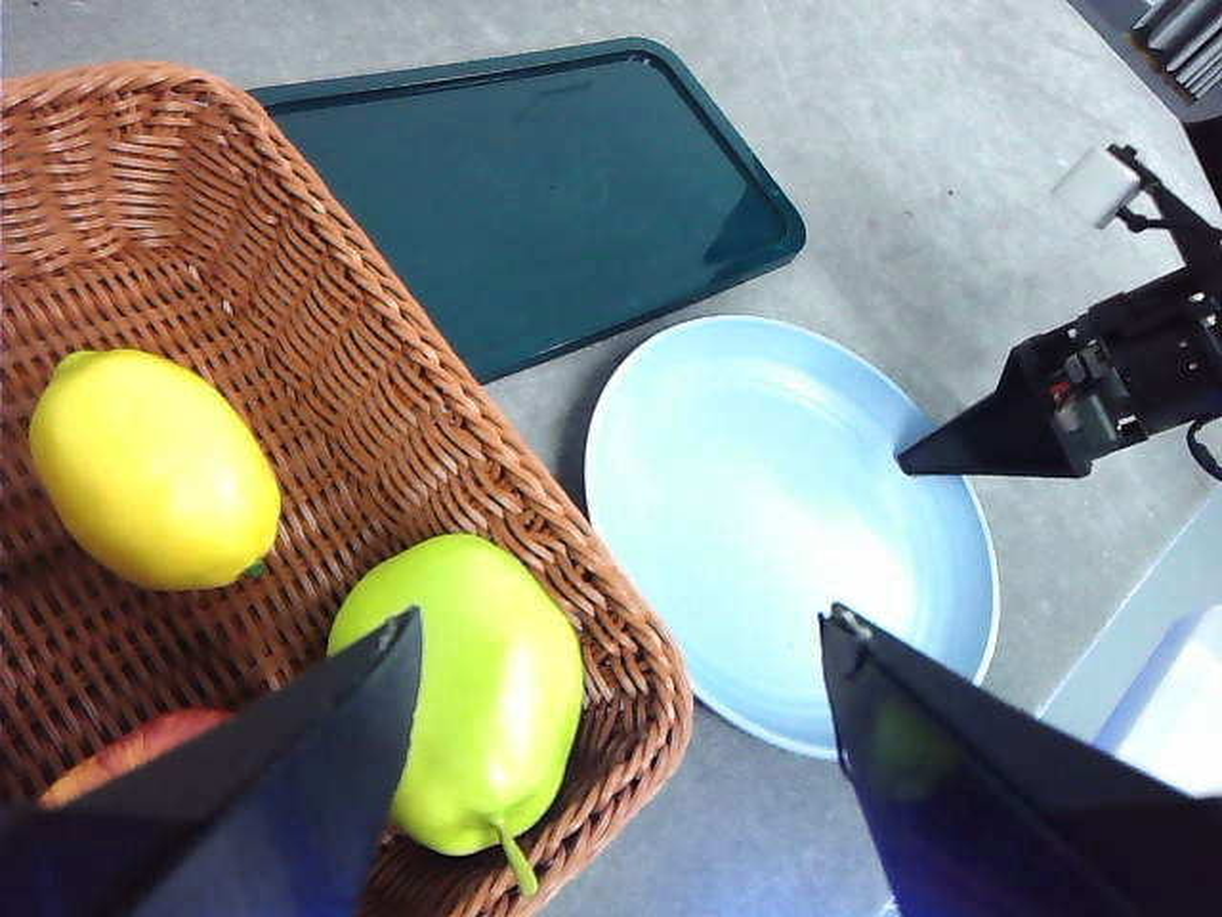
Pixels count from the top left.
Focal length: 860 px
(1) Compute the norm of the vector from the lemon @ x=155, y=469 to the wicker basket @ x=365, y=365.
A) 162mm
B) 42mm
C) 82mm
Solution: C)
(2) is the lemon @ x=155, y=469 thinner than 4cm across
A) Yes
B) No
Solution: B)
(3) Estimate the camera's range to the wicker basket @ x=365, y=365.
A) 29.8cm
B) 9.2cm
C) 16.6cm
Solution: A)
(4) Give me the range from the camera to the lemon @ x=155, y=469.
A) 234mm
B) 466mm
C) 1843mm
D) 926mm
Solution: A)
